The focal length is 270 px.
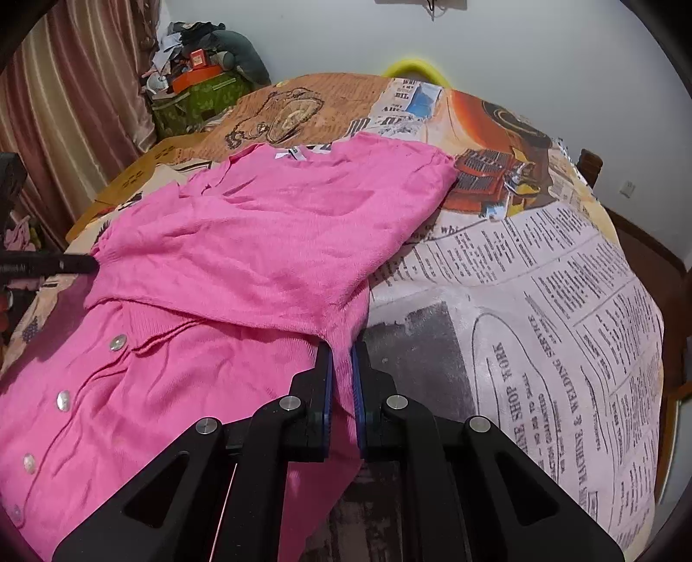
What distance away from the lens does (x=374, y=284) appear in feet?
0.458

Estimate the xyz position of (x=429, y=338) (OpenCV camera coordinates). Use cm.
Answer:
(4.2, 2.3, 11.6)

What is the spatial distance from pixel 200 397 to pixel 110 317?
0.102 m

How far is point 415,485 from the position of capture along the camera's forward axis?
0.151 feet

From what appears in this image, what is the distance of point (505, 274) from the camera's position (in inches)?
5.32

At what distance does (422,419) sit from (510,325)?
0.073m

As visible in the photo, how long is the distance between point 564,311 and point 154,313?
9.43 inches

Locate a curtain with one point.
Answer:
(65, 108)

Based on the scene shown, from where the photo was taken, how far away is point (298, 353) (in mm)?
124

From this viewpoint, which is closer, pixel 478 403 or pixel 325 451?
pixel 325 451

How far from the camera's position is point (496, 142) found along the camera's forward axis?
318 millimetres

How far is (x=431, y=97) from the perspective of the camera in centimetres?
41.0

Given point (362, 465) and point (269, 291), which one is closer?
point (362, 465)

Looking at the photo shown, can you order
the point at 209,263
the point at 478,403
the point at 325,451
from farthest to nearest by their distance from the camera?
1. the point at 209,263
2. the point at 478,403
3. the point at 325,451

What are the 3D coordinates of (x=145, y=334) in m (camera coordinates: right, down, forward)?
(-0.116, 0.028, 0.130)

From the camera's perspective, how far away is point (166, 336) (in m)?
0.130

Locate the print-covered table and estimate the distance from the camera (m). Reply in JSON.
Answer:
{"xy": [541, 303], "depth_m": 0.114}

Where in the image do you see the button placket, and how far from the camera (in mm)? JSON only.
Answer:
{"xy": [117, 343], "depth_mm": 128}

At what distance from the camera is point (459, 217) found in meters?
0.166

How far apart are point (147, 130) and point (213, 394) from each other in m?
1.919
